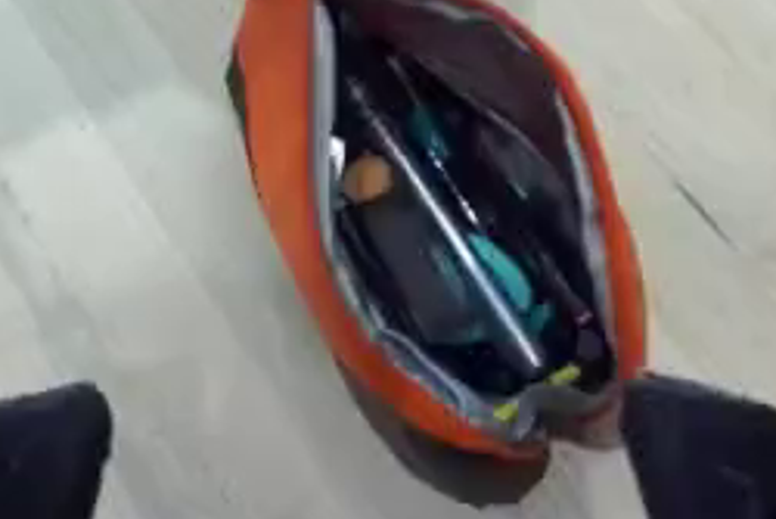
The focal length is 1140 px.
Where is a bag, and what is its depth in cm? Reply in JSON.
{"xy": [361, 29], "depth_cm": 44.1}
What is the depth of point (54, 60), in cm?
51.4
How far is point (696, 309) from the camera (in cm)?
43.7
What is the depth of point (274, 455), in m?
0.43
